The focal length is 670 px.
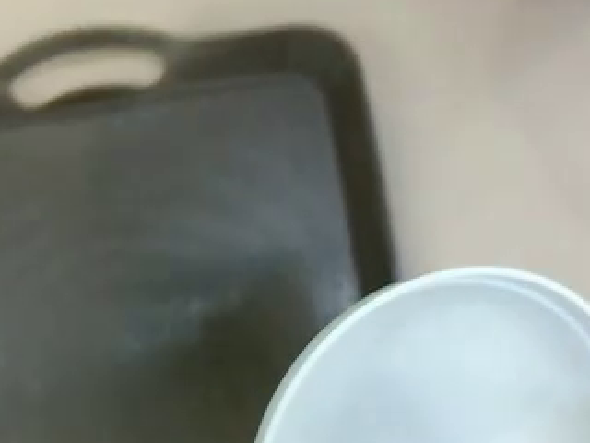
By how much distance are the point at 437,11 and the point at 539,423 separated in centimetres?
27.4

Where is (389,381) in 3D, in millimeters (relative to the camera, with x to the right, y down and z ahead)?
(23, 37, 152)

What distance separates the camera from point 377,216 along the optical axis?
0.350 meters

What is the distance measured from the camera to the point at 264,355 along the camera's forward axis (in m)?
0.347

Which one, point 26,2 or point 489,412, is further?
point 26,2

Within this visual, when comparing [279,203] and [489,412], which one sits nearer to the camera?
[489,412]

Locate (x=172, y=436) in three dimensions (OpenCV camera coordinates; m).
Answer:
(-0.064, 0.114, 0.339)

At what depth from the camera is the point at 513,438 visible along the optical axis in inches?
6.20

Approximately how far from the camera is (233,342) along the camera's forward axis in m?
0.346

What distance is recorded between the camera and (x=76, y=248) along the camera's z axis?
0.340m

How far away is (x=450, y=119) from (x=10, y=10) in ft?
0.844

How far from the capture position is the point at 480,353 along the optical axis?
0.154 metres

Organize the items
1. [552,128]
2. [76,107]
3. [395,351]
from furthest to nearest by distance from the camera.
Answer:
[552,128] → [76,107] → [395,351]

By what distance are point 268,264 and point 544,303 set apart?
21.1 centimetres

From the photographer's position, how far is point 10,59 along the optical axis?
324 millimetres

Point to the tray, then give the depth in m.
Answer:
(80, 305), 0.338 m

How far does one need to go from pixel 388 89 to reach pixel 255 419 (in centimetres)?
19.3

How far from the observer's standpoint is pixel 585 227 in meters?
0.373
